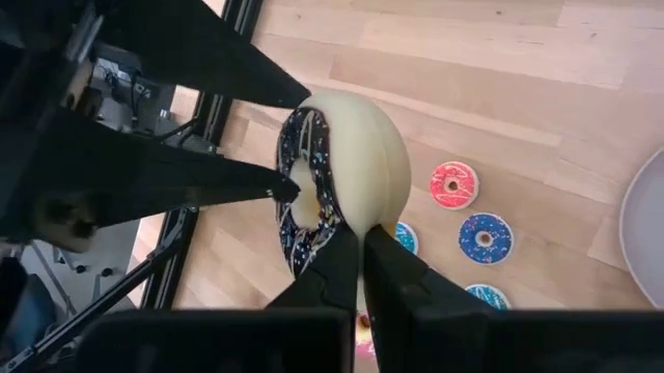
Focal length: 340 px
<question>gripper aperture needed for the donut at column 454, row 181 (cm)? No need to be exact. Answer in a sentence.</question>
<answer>The width across the donut at column 454, row 181 works out to 5 cm.</answer>
